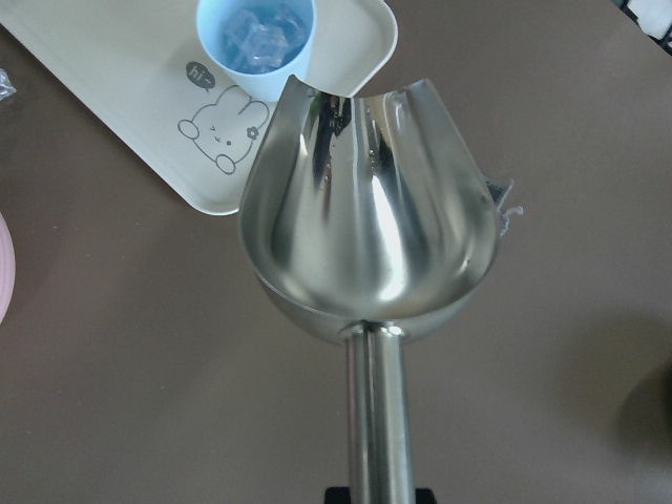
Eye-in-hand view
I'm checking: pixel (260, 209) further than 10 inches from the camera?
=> no
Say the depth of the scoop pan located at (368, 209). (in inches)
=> approx. 5.7 inches
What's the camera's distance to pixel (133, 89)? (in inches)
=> approx. 15.2 inches
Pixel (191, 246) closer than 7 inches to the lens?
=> no
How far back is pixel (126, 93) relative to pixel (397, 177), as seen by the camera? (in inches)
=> approx. 9.3 inches
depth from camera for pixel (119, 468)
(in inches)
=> approx. 15.1 inches
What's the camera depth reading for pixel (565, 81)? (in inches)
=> approx. 15.3 inches
